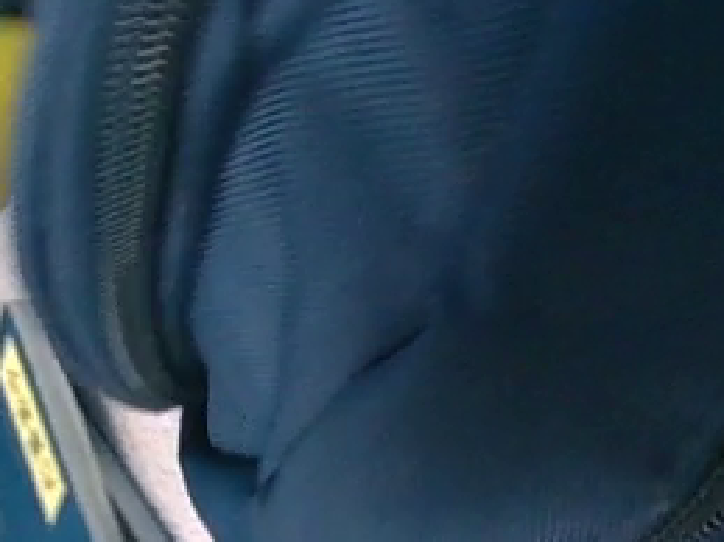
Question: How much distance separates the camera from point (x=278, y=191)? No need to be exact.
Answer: approximately 120 mm

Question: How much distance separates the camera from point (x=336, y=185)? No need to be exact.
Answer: approximately 116 mm

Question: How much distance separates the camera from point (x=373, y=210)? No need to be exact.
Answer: approximately 116 mm

